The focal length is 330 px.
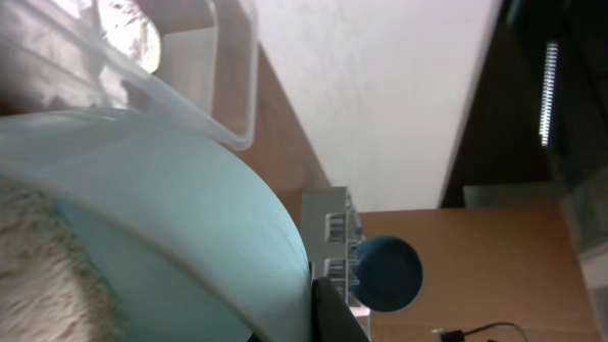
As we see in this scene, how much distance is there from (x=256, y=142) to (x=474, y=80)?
422mm

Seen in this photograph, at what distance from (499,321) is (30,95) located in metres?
1.277

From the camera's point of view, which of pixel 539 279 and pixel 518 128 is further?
pixel 518 128

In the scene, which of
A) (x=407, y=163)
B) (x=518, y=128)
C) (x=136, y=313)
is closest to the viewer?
(x=136, y=313)

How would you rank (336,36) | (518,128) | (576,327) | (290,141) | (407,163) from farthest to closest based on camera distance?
(518,128) → (576,327) → (407,163) → (290,141) → (336,36)

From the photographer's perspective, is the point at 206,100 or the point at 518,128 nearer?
the point at 206,100

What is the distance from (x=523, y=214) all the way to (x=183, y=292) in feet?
4.384

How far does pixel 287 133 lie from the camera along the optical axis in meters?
0.659

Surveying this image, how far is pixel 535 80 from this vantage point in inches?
53.72

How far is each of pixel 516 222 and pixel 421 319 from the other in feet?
1.583

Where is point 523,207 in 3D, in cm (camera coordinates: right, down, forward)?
(79.3, 13.3, 118.3)

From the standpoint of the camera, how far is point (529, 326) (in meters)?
1.019

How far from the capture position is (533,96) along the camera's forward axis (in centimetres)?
132.4

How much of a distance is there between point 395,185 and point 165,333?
988 mm

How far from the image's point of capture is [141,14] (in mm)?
232

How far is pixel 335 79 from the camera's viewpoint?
61.9 cm

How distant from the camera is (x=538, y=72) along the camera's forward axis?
1.380 m

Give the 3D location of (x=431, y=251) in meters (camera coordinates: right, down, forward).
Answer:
(0.460, 0.292, 1.193)

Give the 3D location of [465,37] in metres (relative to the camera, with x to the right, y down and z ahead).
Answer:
(0.256, -0.212, 0.524)

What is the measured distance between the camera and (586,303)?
39.67 inches

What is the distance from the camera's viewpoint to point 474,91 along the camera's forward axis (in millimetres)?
640

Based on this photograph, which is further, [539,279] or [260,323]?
[539,279]

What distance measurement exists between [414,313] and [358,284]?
36.7 centimetres
